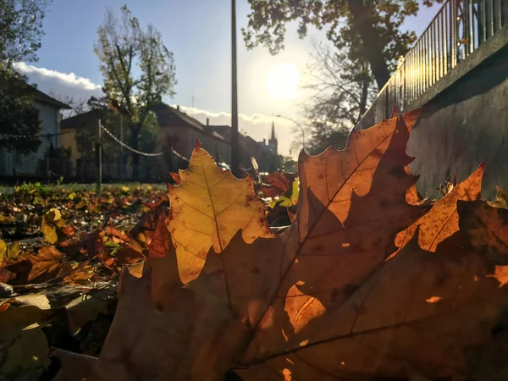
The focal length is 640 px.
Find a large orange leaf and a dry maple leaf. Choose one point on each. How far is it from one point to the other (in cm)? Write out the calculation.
Large orange leaf: pixel (339, 229), depth ≈ 32.9 cm
Dry maple leaf: pixel (211, 212), depth ≈ 33.0 cm
Gap across the image ≈ 6.7 cm
Depth gap = 33.0 - 32.9 = 0.1 cm
Distance = sqrt(gap across the image^2 + depth gap^2) = sqrt(6.7^2 + 0.1^2) = 6.7 cm
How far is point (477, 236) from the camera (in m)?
0.329
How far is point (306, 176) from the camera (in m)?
0.329
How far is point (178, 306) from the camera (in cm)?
32.9
